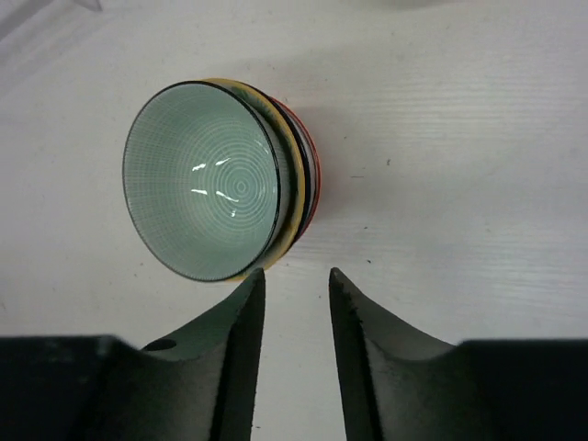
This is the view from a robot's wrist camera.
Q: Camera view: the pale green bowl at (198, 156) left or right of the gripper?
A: Left
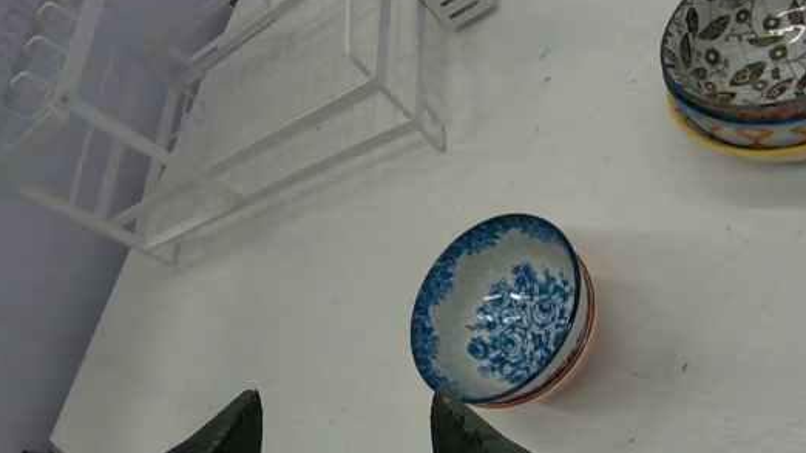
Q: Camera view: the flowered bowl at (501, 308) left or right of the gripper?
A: Right
